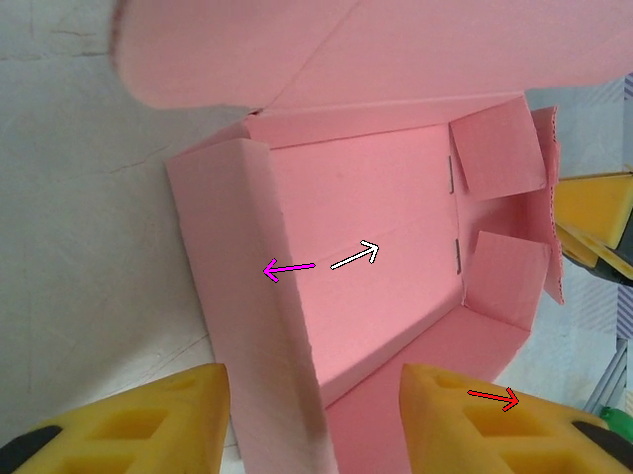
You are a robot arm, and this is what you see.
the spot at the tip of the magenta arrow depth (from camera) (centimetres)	7.9
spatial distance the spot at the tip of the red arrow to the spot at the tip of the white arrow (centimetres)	10.0
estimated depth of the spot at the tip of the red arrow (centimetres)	7.0
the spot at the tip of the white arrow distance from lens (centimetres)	16.6
